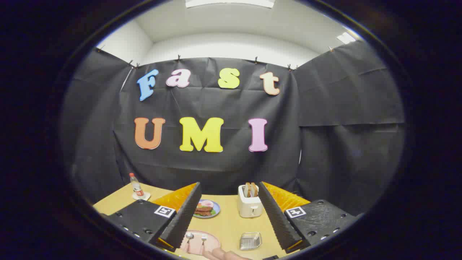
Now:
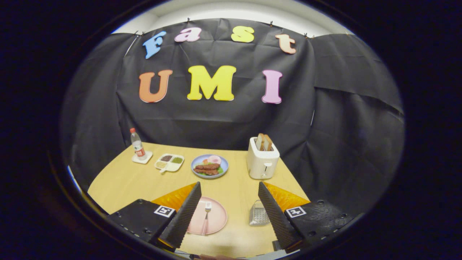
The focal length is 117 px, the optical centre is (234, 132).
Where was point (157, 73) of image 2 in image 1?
[151, 120]
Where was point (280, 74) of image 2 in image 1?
[265, 121]
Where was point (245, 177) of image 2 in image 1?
[236, 216]
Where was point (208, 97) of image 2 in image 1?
[199, 149]
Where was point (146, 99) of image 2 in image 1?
[141, 145]
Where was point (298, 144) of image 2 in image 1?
[288, 183]
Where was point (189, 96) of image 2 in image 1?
[181, 148]
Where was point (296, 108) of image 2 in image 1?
[283, 151]
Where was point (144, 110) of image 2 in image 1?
[140, 154]
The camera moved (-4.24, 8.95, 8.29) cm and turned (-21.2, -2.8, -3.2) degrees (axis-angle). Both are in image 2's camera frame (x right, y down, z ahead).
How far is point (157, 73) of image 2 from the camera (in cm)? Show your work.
Same point in image 1: (151, 120)
Lens distortion: too large to triangulate
Estimated depth ~ 62.9 cm
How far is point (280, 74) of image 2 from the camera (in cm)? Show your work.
Same point in image 1: (265, 121)
Lens distortion: too large to triangulate
Estimated depth ~ 74.3 cm
